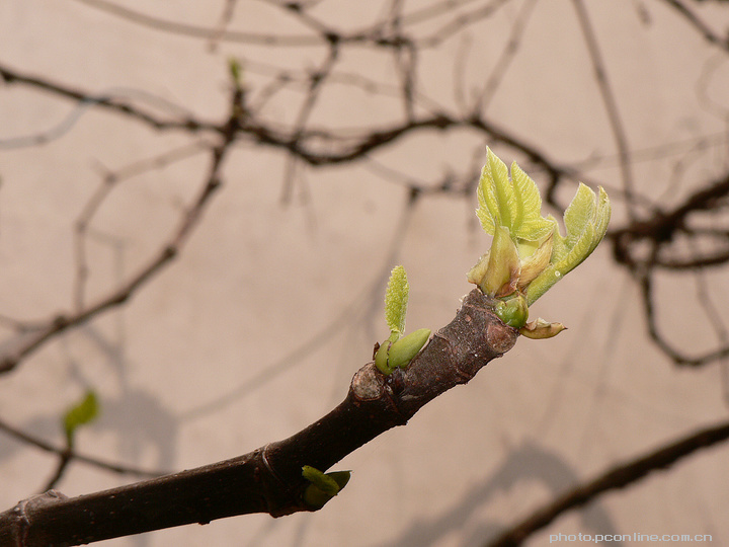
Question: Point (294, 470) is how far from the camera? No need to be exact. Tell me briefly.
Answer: Depth: 135 mm.

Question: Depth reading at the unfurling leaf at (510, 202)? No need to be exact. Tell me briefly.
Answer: About 132 mm.

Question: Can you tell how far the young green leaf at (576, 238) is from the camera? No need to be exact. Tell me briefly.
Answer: Around 136 mm.

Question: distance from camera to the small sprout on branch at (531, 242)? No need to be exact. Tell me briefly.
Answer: It's 136 mm away.

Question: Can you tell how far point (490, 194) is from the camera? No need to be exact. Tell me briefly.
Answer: Roughly 132 mm.

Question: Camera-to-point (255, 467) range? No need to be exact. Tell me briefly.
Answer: Close to 137 mm.

